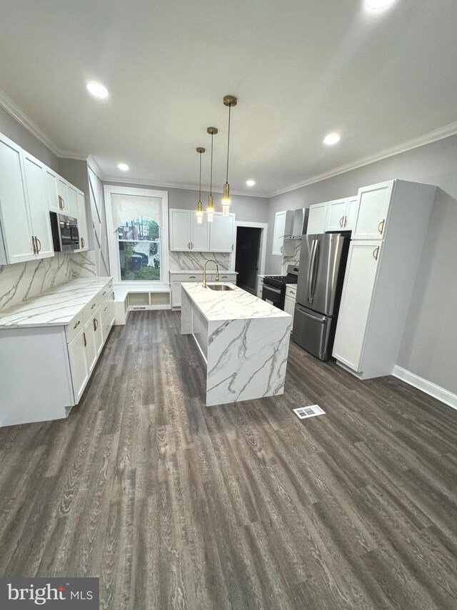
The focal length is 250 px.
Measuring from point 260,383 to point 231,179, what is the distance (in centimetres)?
400

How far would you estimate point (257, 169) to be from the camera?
414 cm

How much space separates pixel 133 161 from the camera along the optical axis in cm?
399

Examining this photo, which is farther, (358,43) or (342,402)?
(342,402)

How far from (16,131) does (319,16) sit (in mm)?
3018

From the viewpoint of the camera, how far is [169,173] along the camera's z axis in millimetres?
4605

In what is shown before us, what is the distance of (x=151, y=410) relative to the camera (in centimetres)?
237

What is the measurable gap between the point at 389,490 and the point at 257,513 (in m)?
0.95

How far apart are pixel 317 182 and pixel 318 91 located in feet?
8.58

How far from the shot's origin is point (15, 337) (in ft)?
6.47

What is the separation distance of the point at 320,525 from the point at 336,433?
85 cm

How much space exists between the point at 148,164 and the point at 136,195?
4.13 feet

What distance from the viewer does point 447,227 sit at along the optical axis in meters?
2.59

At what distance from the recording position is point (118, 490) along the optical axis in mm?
1599

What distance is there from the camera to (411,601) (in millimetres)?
1150

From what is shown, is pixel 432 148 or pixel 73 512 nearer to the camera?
pixel 73 512

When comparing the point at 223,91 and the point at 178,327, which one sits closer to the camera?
the point at 223,91

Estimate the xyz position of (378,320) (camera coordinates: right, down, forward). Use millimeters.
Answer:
(1788, 187, 2926)

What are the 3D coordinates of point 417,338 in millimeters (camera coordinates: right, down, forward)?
(2248, 400, 2928)

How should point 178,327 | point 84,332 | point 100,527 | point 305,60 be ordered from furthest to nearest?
1. point 178,327
2. point 84,332
3. point 305,60
4. point 100,527

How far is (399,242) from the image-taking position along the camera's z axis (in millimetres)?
2715

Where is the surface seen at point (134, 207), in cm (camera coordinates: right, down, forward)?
(-202, -211, 529)

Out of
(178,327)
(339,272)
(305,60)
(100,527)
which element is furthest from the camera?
(178,327)
